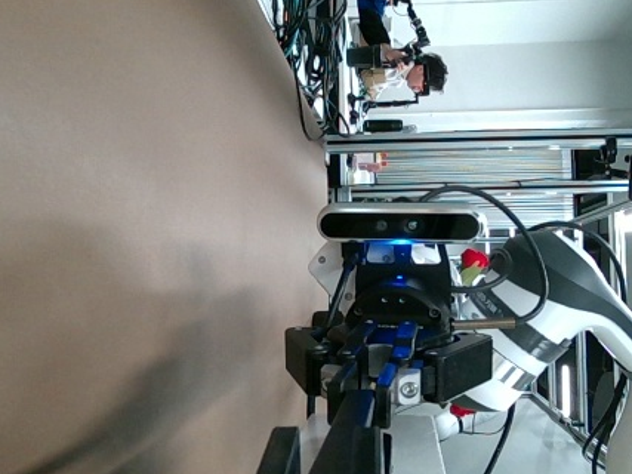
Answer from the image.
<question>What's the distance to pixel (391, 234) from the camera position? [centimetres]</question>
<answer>Approx. 37.8 centimetres</answer>
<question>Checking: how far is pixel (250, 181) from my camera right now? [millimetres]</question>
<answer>Approx. 725 millimetres</answer>
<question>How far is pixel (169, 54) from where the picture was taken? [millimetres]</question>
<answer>Approx. 475 millimetres</answer>
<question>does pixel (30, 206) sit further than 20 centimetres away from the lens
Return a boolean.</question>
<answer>True</answer>
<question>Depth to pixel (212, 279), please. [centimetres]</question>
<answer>Approx. 57.7 centimetres</answer>
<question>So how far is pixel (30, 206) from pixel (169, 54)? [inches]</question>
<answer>Approx. 8.7 inches</answer>
